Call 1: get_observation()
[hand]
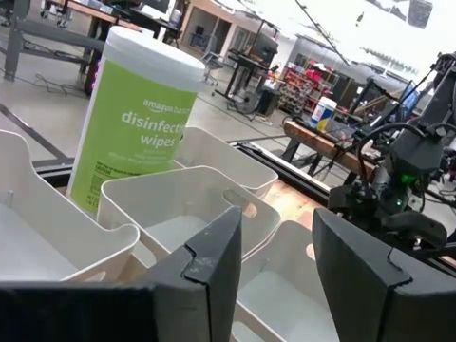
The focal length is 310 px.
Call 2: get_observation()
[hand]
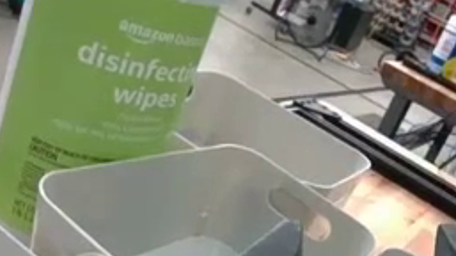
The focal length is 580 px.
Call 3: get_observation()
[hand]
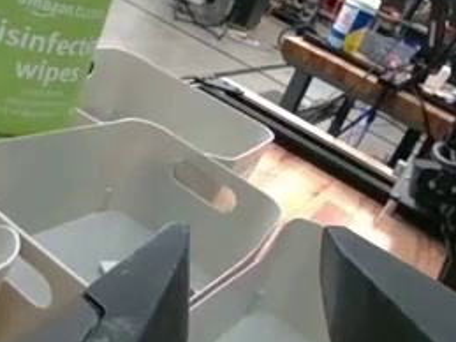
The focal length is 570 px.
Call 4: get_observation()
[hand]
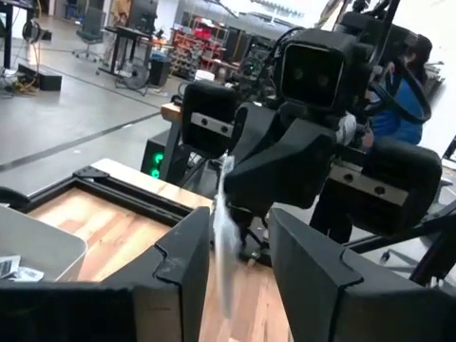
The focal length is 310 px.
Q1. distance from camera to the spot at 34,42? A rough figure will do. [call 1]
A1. 11 feet

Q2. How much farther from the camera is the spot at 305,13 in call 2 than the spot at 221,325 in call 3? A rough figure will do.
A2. 15 feet

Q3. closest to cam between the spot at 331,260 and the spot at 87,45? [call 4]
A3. the spot at 331,260

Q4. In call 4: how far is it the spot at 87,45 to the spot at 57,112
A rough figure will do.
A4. 9 feet

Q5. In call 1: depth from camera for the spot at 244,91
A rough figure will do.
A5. 17 feet

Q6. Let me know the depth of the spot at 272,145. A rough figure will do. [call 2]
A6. 2 feet

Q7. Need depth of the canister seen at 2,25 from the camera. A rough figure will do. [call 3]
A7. 1 foot

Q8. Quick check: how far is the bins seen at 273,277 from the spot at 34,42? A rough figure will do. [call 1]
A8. 13 feet

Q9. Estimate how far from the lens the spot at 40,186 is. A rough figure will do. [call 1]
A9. 1 foot

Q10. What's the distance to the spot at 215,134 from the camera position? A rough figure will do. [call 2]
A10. 2 feet

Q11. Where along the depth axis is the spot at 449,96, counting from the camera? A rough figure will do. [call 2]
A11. 6 feet

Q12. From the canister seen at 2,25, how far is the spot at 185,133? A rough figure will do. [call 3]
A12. 1 foot

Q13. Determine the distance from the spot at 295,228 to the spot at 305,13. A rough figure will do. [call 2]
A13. 17 feet

